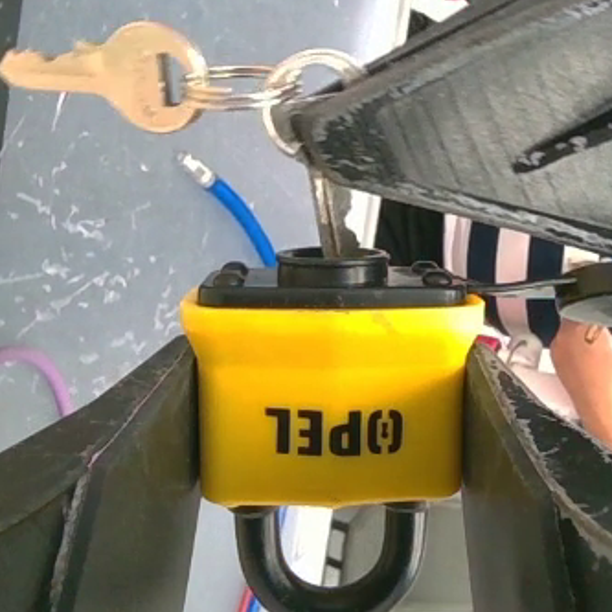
Can you tell how far the yellow padlock is from the camera, in cm?
12.4 cm
Width across the yellow padlock, please. Measure in cm.
4.2 cm
